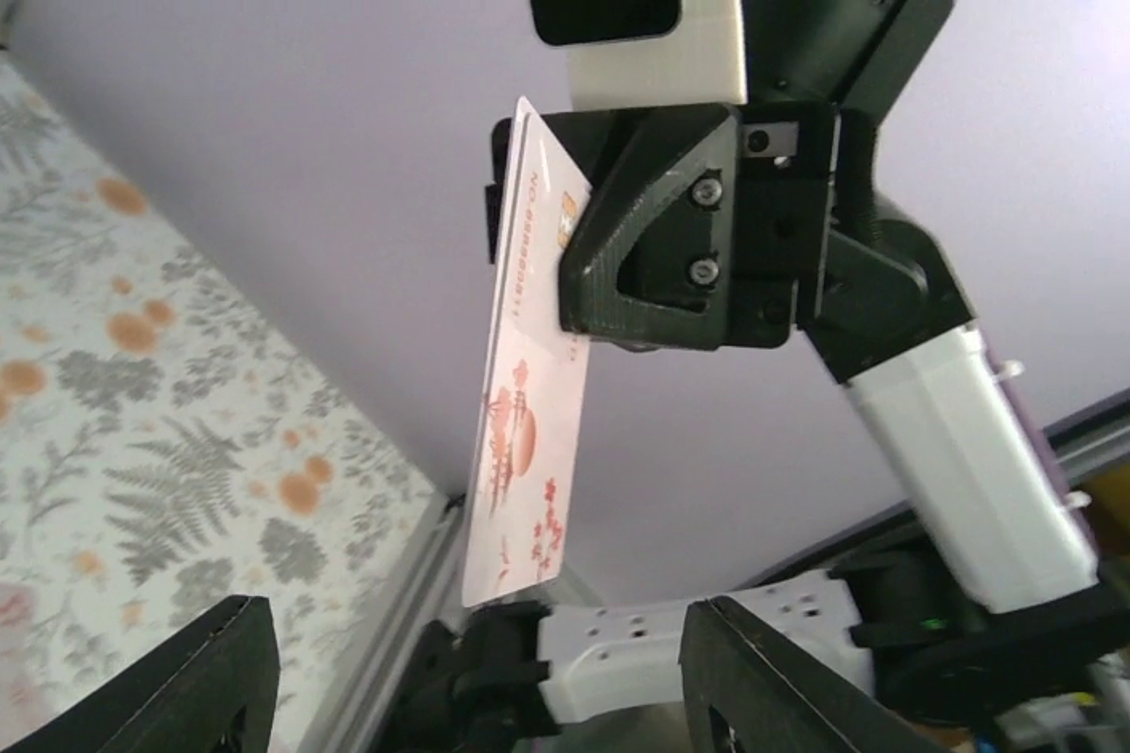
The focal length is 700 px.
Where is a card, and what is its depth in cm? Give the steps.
Pixel: (539, 356)
Edges: (508, 593), (560, 146)
Size in the image = √((560 - 508)² + (593 - 146)²) = 450 px
Real size ≈ 8.7 cm
Depth = focal length · real size / size in the image = 700 · 8.7 / 450 = 13.5 cm
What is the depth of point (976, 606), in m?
0.362
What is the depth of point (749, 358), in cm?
67.4
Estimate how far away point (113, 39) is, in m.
0.708
